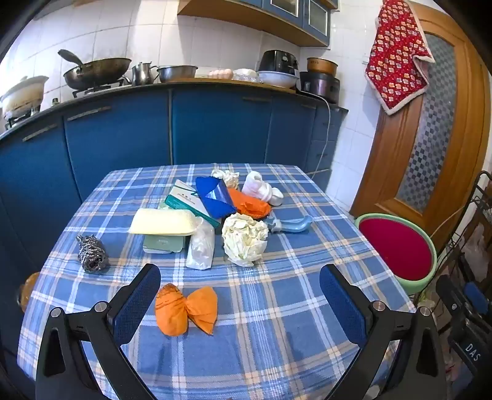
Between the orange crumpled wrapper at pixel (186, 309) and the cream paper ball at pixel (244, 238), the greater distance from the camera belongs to the cream paper ball.
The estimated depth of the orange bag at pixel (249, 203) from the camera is 0.302 m.
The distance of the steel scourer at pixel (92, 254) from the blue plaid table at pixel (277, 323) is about 0.234 m.
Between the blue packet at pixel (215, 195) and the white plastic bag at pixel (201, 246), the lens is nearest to the white plastic bag.
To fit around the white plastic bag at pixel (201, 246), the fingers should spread 0.032 m.
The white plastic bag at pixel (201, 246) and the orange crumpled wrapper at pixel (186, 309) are 0.079 m apart.
